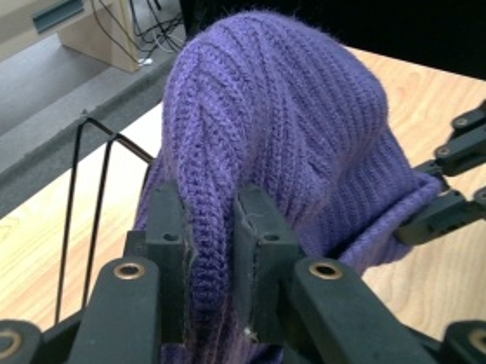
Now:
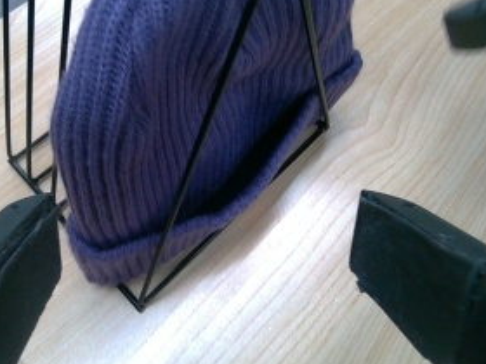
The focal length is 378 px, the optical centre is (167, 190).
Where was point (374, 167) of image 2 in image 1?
hidden
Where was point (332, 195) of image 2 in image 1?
out of view
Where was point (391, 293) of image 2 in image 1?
on the gripper
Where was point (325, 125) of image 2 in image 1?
hidden
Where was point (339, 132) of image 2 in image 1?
hidden
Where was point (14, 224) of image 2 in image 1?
on the gripper
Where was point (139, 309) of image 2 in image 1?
out of view
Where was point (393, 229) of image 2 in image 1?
on the gripper
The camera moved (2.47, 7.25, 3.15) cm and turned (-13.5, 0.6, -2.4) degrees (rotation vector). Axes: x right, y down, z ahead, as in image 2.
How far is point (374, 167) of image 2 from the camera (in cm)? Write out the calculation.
Same point in image 1: hidden, so can't triangulate
Depth ≈ 26.5 cm
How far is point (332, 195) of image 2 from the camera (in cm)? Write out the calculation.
Same point in image 1: out of view, so can't triangulate
Depth ≈ 25.8 cm
